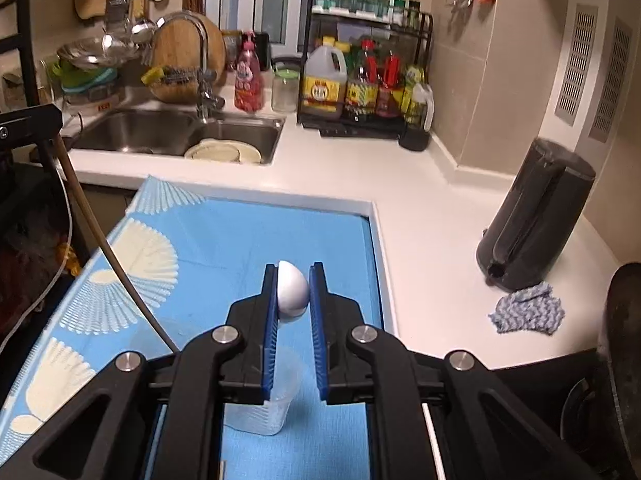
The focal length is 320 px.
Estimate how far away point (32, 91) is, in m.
0.528
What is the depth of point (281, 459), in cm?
27.5
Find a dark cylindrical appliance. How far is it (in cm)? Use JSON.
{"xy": [536, 216], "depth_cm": 35.7}
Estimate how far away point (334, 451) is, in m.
0.284
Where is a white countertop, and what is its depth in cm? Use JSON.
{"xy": [428, 221], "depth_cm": 60.4}
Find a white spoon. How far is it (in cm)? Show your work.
Location: (291, 290)
Opposite edges: (293, 264), (293, 318)
Size in pixels = 318 - 264 = 54 px
Actual size ≈ 2.1 cm
Distance from the camera = focal length · actual size / size in pixels = 320 · 2.1 / 54 = 12.4 cm
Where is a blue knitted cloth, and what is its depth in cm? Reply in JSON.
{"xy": [528, 308], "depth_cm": 38.0}
